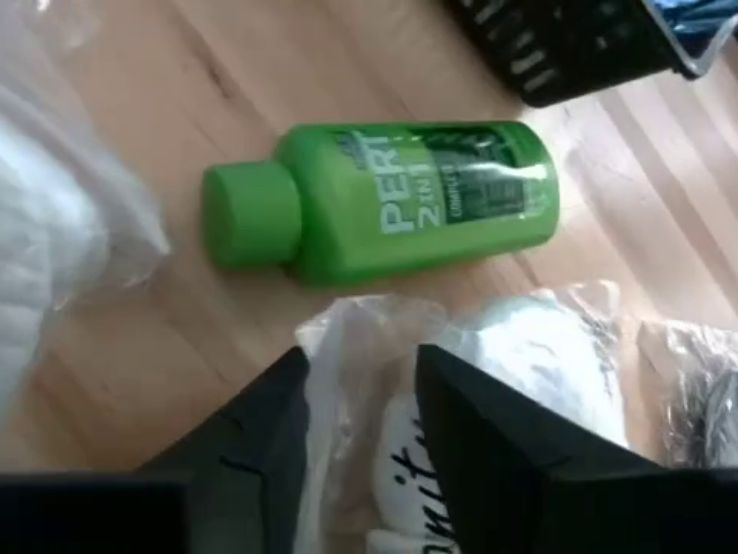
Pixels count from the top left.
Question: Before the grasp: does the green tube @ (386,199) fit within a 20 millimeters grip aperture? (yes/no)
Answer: no

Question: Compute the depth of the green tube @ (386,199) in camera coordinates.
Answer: 10.9 centimeters

